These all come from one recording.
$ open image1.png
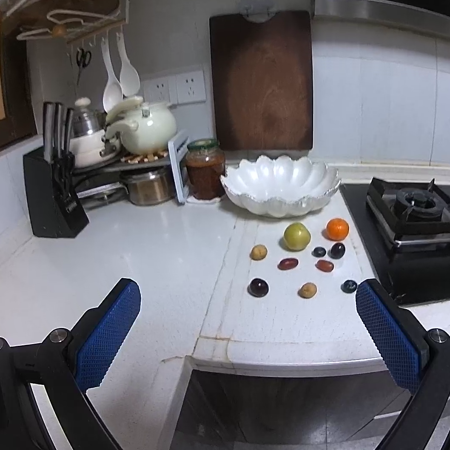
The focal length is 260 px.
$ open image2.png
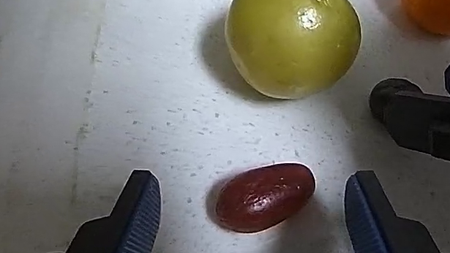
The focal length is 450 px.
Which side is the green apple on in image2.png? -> right
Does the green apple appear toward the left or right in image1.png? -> right
